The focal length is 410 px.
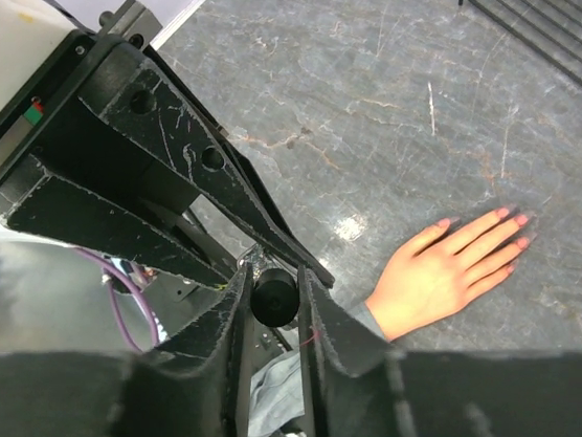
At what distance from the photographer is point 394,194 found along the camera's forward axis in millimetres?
483

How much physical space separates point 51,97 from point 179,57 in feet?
1.809

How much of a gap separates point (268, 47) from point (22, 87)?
0.500 meters

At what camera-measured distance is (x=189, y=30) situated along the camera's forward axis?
0.621m

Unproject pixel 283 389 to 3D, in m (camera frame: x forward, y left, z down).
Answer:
(0.429, 0.008, 0.180)

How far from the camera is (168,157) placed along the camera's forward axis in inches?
5.29

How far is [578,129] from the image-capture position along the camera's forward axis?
440 millimetres

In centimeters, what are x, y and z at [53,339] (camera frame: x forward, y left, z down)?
(58.1, 34.4, 17.5)

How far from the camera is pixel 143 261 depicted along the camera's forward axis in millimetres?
147

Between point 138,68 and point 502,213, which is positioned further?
point 502,213

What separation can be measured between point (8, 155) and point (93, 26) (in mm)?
614

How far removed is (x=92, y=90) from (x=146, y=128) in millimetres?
18

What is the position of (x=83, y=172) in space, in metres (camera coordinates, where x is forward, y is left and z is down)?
(0.136, 0.070, -0.016)

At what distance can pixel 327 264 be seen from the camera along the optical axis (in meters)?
0.490

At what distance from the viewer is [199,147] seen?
140mm

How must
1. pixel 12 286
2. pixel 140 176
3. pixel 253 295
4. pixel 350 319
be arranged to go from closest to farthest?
pixel 350 319 < pixel 253 295 < pixel 140 176 < pixel 12 286

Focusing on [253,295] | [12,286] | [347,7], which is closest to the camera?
[253,295]

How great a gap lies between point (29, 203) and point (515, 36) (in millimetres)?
535

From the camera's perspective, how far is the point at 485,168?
45.9 cm

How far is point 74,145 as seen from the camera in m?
0.127

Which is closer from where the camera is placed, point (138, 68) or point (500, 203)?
point (138, 68)

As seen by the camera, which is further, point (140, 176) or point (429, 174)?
point (429, 174)

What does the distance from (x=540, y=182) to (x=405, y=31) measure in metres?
0.245
